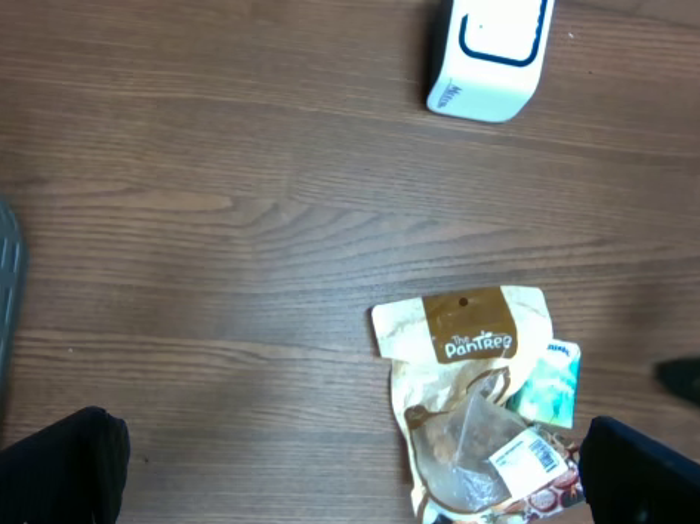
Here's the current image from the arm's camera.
How far forward is the white barcode label at 529,464, measured from the fingertips along where the gripper points (cm)? 19.3
For alignment with the white barcode label at 529,464, how should the TCP move sideways and vertically in the tool frame (cm)? Use signs: + is right and down. 13.9, 22.4
